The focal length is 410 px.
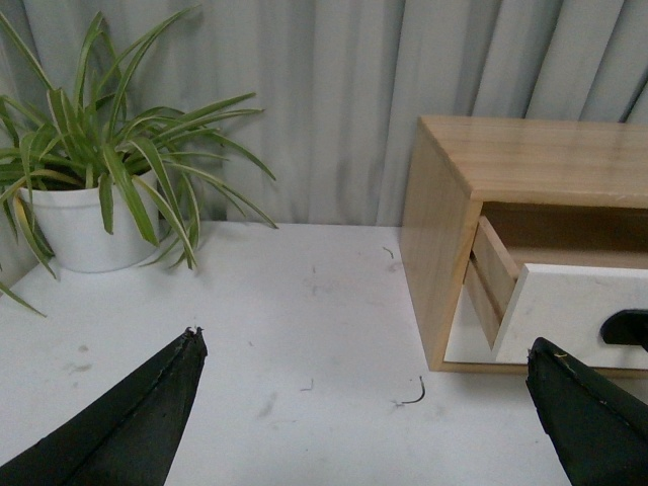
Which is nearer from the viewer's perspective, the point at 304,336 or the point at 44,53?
the point at 304,336

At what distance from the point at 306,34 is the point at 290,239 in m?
0.305

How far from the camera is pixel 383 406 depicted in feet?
1.295

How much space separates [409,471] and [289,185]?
470mm

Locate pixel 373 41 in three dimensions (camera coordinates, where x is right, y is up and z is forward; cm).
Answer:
(6.7, 28.3, 54.7)

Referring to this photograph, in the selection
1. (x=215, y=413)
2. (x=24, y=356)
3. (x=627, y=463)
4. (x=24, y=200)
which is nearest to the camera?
(x=627, y=463)

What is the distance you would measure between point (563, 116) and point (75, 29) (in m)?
0.682

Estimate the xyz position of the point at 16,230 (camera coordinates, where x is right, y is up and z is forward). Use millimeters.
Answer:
(-407, 25, 530)

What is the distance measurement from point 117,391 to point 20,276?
0.604 metres

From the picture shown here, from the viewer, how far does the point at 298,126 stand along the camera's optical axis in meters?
0.623

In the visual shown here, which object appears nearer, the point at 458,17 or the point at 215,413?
the point at 215,413

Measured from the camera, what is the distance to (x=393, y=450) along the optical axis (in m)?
0.356

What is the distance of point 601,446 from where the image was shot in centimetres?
7.6

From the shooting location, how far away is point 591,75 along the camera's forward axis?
53.5 cm

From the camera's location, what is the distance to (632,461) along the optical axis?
0.230 feet

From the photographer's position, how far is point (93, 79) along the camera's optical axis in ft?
1.833

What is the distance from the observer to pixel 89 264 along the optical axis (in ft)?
1.809

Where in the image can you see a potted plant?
(96, 193)
